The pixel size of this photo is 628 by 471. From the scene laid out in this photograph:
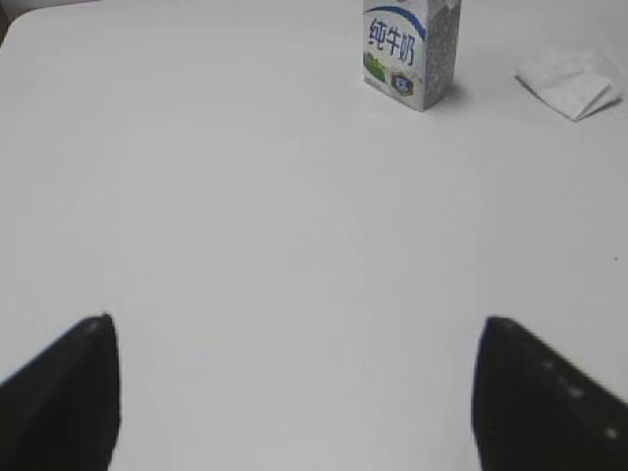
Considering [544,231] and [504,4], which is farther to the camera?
[504,4]

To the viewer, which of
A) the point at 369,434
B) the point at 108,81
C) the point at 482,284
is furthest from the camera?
the point at 108,81

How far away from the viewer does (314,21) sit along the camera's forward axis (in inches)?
23.56

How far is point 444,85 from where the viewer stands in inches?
20.24

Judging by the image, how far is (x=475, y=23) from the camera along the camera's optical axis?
0.578 metres

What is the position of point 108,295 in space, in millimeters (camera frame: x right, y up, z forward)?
(-129, -38, 419)

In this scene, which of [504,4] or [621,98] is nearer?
[621,98]

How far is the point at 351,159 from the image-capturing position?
48.2 cm

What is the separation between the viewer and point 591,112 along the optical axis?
496 millimetres

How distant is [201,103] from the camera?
1.754 feet

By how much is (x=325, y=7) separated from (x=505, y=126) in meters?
0.217

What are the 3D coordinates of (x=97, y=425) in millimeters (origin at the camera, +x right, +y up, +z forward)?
(-35, -30, 108)

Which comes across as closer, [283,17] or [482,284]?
[482,284]

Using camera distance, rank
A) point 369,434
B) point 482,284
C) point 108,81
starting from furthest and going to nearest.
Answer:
point 108,81, point 482,284, point 369,434

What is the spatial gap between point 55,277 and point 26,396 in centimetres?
36.6

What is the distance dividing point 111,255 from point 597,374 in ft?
0.969

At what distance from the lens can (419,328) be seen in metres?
0.391

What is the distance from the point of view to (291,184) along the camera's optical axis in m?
0.470

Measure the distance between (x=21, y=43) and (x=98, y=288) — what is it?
314 mm

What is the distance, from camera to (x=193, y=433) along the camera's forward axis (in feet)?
1.177

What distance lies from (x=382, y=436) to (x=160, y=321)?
5.73 inches

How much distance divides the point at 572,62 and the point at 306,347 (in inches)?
12.31

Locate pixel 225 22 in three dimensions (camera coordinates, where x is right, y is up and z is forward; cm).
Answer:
(-8.1, 19.7, 60.7)
